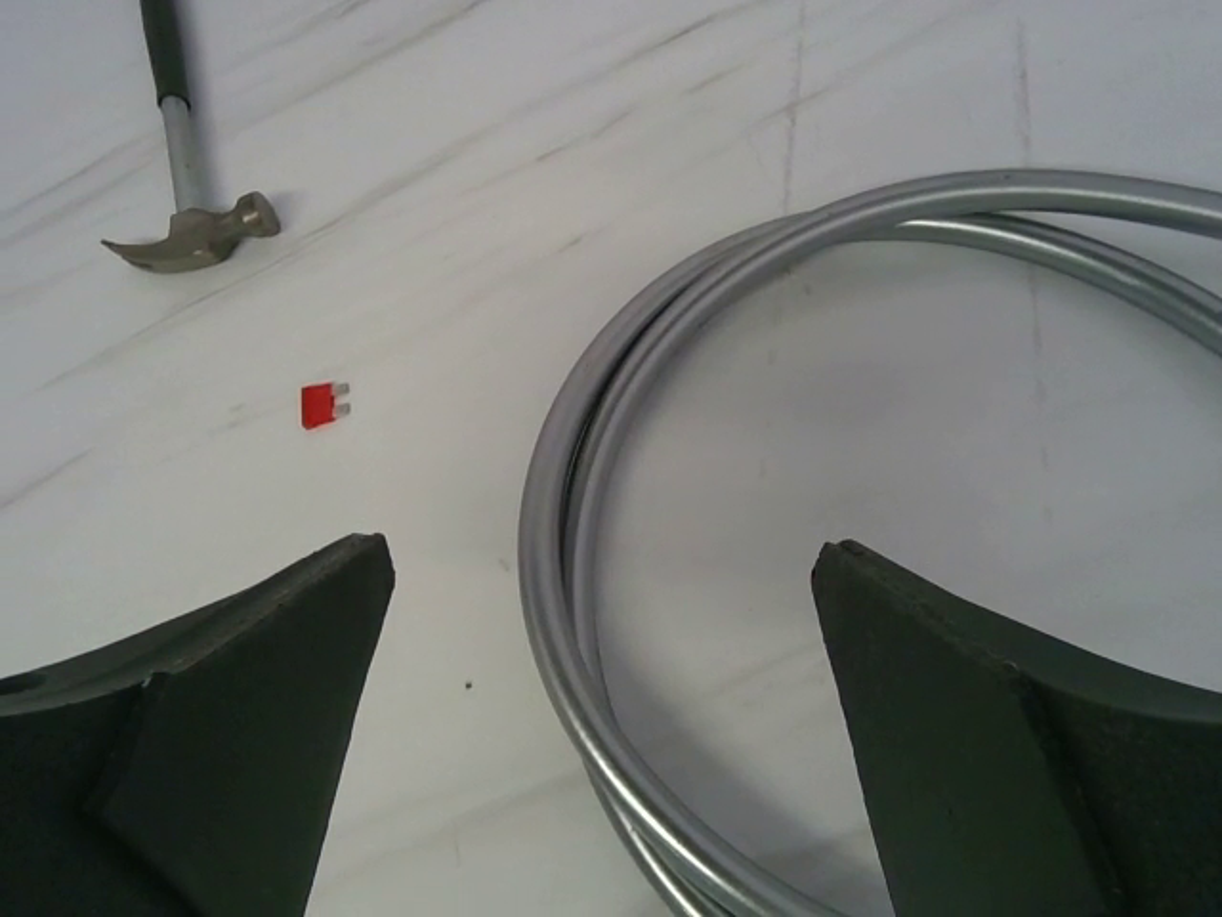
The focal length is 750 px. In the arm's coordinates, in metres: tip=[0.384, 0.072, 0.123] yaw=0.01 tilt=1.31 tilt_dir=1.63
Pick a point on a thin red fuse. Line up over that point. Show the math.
Thin red fuse: pixel (325, 409)
Going straight down, the gripper lands at: (664, 654)
Error right in the picture ≈ -0.138 m
Error up in the picture ≈ 0.103 m
Picture right, in the arm's axes = (cos(yaw), sin(yaw)) = (cos(0.01), sin(0.01)) = (1.000, 0.010)
Picture up, in the arm's axes = (-sin(yaw), cos(yaw)) = (-0.010, 1.000)
Move = error right × picture right + error up × picture up = -0.138 × (1.000, 0.010) + 0.103 × (-0.010, 1.000) = (-0.139, 0.102) m
New position = tip + move = (0.384, 0.072) + (-0.139, 0.102) = (0.245, 0.174) m
Length of the move = √((-0.139)² + 0.102²) = 0.172 m
Already lined up (within 0.02 m)? 0.172 ≥ 0.02, so no
